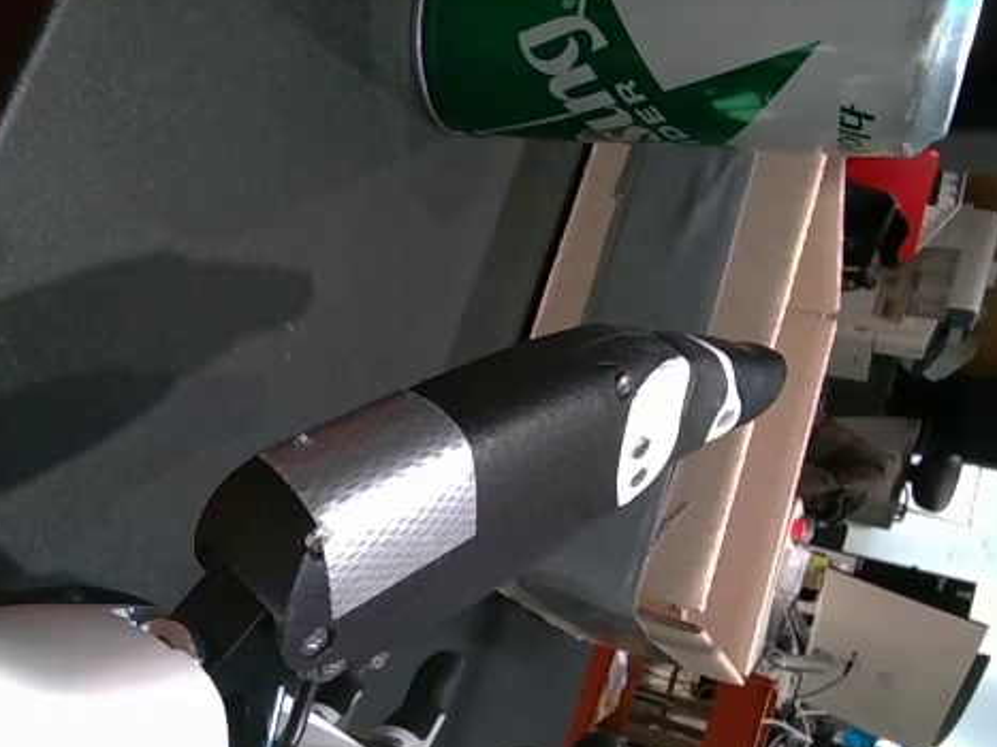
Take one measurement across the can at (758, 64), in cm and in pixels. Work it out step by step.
True size ≈ 12.9 cm
Endpoints: (415, 64), (963, 64)
Apparent size = 963 - 415 = 548 px
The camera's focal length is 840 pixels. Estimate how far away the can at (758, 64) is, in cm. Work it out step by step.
Distance from the camera = focal length × true size / apparent size = 840 × 12.9 / 548 = 19.8 cm
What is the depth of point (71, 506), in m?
0.159
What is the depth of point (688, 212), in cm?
31.8
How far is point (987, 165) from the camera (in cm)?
279.2
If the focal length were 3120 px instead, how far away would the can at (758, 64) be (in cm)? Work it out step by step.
Distance from the camera = focal length × true size / apparent size = 3120 × 12.9 / 548 = 73.4 cm
